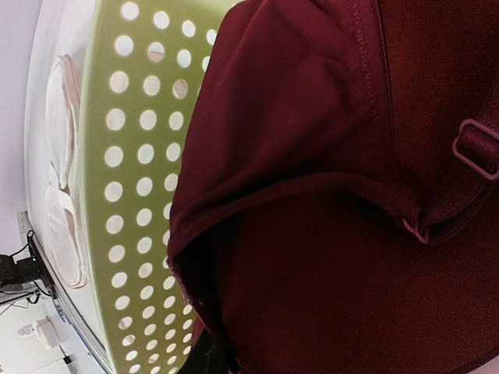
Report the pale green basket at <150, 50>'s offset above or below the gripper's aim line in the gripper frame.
up: 3.8 inches
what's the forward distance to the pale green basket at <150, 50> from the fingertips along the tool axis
1.7 inches
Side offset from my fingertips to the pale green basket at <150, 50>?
left: 1.5 inches
